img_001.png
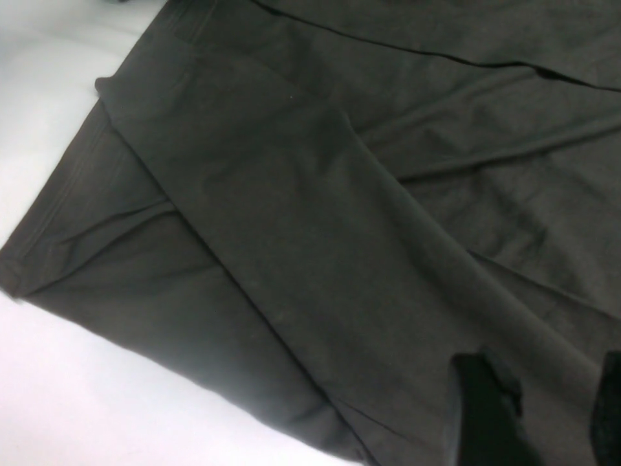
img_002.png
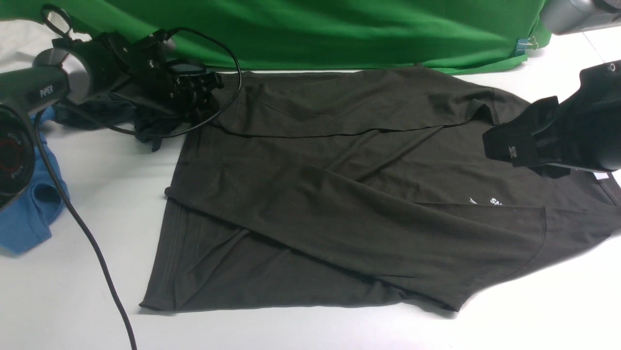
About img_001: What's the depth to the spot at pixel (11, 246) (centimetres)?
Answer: 47.1 centimeters
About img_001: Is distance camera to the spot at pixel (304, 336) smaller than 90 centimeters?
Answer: yep
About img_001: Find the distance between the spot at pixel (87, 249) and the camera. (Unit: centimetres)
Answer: 45.4 centimeters
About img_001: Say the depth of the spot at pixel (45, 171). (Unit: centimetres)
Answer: 49.7 centimeters
